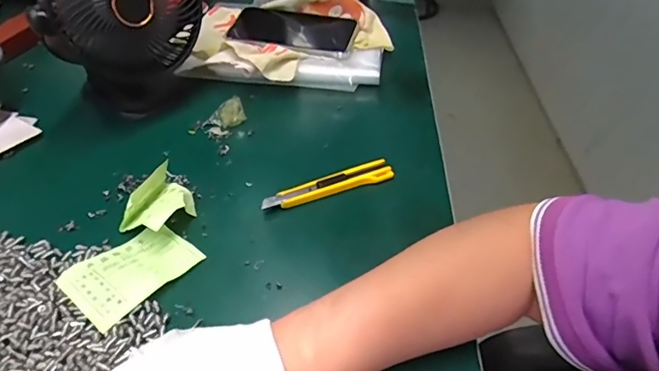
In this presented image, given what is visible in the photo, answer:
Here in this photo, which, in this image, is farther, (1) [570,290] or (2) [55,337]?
(2) [55,337]

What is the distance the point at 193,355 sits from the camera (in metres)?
0.259

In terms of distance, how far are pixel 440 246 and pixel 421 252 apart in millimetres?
16

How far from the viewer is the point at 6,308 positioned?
0.335 metres

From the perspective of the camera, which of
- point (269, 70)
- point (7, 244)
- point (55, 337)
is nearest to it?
point (55, 337)

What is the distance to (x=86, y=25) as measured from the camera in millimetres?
455

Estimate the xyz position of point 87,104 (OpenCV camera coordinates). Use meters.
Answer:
(-0.287, -0.096, 0.545)

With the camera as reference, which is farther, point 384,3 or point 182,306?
point 384,3

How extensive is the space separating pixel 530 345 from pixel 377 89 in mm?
333

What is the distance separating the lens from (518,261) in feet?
1.030

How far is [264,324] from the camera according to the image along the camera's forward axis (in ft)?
0.904

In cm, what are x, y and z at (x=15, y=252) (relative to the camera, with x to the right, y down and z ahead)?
(-25.5, 5.4, 37.3)

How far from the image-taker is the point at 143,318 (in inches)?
13.17

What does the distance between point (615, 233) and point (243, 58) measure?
0.404 metres

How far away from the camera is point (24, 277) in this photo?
1.153 feet

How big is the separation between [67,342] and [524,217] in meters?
0.330

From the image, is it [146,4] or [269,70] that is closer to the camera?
[146,4]

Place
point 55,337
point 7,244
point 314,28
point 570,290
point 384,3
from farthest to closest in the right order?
point 384,3 → point 314,28 → point 7,244 → point 55,337 → point 570,290

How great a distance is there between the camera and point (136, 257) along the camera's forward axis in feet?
1.231

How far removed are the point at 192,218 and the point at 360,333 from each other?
206 mm

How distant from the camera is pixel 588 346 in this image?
0.281 metres

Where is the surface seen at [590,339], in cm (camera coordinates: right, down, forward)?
(15.8, 9.4, 28.0)

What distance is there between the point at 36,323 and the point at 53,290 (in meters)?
0.026
